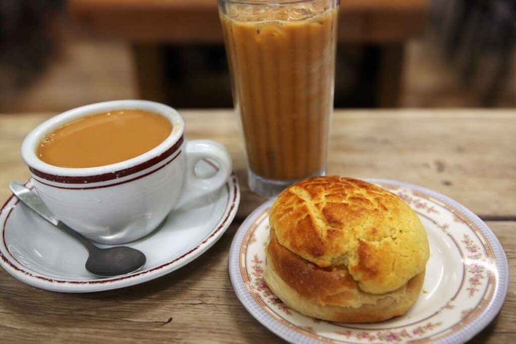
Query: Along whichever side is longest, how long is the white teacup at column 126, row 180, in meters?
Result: 0.118
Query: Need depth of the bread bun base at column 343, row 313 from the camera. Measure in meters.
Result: 0.367
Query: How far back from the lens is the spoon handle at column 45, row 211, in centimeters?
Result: 45.1
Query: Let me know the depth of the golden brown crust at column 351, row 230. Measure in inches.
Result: 14.9
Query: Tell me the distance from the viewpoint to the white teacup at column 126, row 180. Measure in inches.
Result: 16.1
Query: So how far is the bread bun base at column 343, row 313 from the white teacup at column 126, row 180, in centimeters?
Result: 14.4
